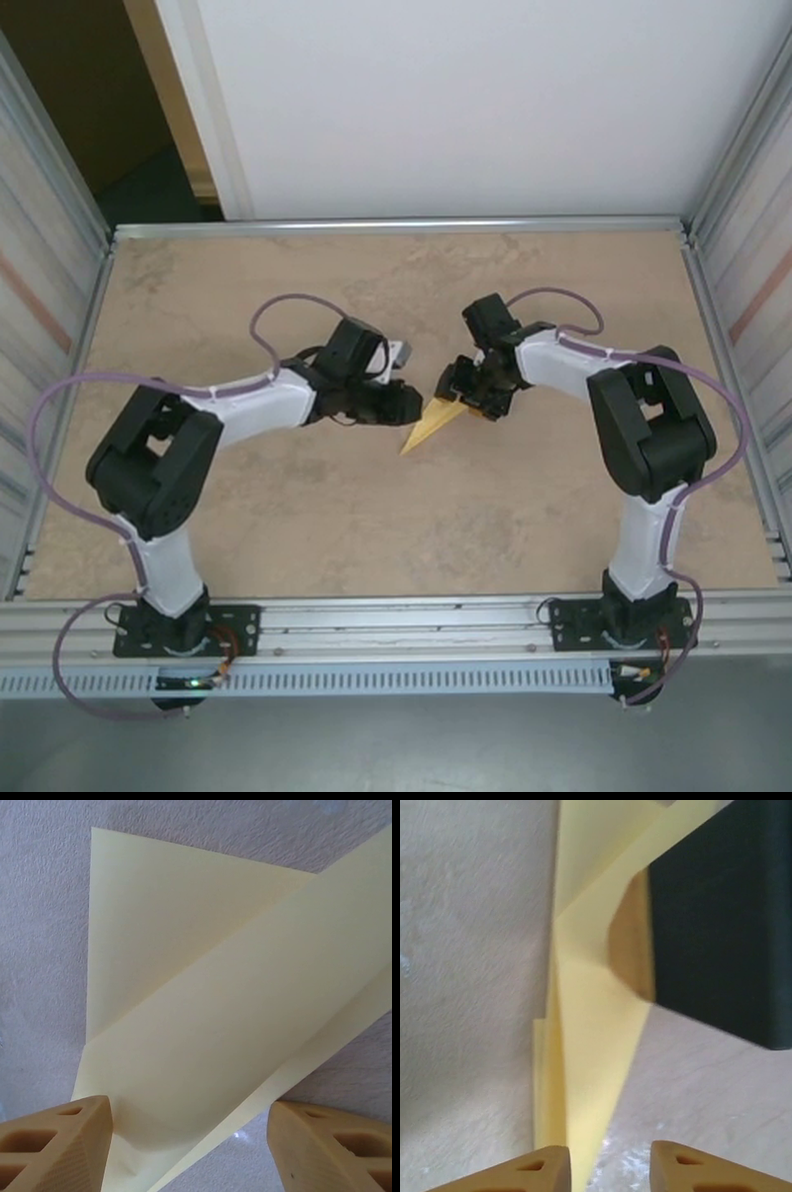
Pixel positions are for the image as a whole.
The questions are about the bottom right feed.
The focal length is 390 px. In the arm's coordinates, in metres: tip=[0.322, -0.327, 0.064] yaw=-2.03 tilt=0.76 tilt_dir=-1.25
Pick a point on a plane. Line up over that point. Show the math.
Plane: at (587, 1040)
Where the gripper would land: (527, 1121)
Offset right in the picture: about 0.024 m
Offset up in the picture: about 0.028 m
Picture right, in the arm's axes = (cos(yaw), sin(yaw)) = (cos(-2.03), sin(-2.03)) = (-0.443, -0.896)
Picture up, in the arm's axes = (-sin(yaw), cos(yaw)) = (0.896, -0.443)
Move = offset right * picture right + offset up * picture up = 0.024 * (-0.443, -0.896) + 0.028 * (0.896, -0.443) = (0.014, -0.034) m
Goal = tip + move = (0.322, -0.327) + (0.014, -0.034) = (0.336, -0.361) m
Distance to move = sqrt(0.014^2 + (-0.034)^2) = 0.037 m
Lined up to begin with (within 0.02 m)? 0.037 >= 0.02, so no
